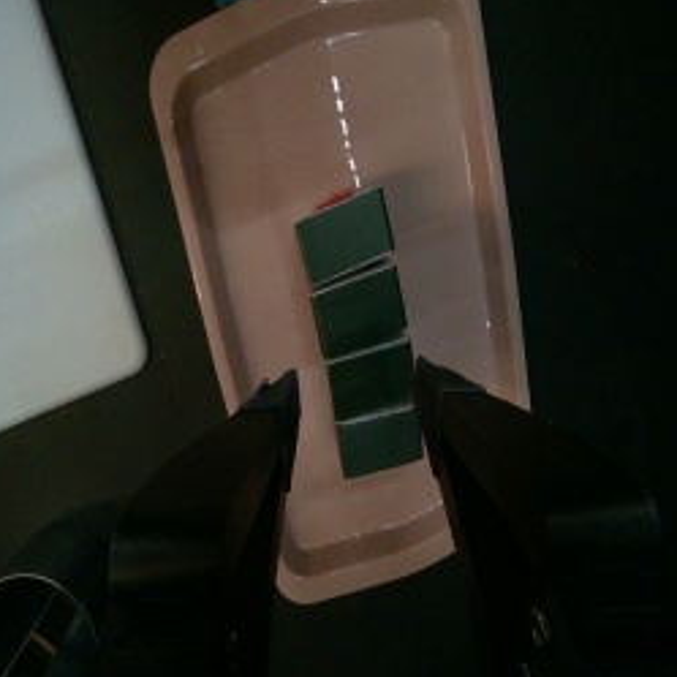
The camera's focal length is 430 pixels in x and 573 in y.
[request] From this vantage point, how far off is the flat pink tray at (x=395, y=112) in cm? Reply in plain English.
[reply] From the lens, the flat pink tray at (x=395, y=112) is about 20.8 cm away.
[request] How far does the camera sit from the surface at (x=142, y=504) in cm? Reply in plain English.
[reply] The surface at (x=142, y=504) lies at roughly 7.6 cm from the camera.
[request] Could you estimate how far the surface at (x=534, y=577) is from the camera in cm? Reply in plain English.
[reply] The depth of the surface at (x=534, y=577) is 7.5 cm.
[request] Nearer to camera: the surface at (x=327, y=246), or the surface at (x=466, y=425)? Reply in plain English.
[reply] Out of the surface at (x=327, y=246) and the surface at (x=466, y=425), closest to the camera is the surface at (x=466, y=425).
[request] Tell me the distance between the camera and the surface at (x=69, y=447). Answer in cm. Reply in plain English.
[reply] The photo places the surface at (x=69, y=447) at a depth of 21.0 cm.
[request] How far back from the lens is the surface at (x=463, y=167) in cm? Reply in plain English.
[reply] From the viewpoint of this photo, the surface at (x=463, y=167) is 21.6 cm away.
